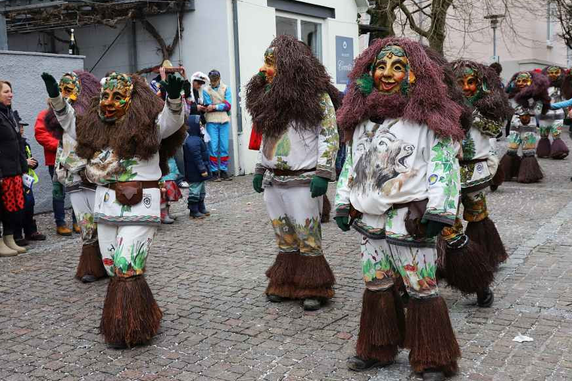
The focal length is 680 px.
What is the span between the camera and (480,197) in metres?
6.11

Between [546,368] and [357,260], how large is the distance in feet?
9.70

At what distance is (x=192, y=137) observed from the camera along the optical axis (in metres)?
9.10

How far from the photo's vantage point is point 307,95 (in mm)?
5288

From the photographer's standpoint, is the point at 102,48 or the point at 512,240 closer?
the point at 512,240

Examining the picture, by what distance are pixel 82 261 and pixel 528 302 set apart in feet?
13.2

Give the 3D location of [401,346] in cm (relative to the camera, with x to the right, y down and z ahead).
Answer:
(71, 97, 423)

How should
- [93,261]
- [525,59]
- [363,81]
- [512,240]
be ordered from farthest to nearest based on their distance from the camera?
[525,59] > [512,240] > [93,261] > [363,81]

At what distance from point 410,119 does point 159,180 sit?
2.09 m

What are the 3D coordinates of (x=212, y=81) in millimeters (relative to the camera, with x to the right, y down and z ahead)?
(-1354, -2010, 12483)

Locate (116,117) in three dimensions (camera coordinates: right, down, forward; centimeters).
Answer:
(-121, -52, 484)

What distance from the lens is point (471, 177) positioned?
235 inches

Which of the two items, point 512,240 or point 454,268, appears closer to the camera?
point 454,268

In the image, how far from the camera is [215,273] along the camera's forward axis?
6673 mm

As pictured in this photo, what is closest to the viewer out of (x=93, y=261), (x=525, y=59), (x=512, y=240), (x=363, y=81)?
(x=363, y=81)

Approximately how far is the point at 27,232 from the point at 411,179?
5.92 meters

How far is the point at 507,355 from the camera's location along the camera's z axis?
4.47 metres

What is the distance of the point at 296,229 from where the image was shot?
5505 mm

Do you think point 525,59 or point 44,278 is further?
point 525,59

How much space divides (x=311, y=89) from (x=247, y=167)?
8.67 meters

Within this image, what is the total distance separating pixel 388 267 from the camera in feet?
13.6

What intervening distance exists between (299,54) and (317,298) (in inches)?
77.0

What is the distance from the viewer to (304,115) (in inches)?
208
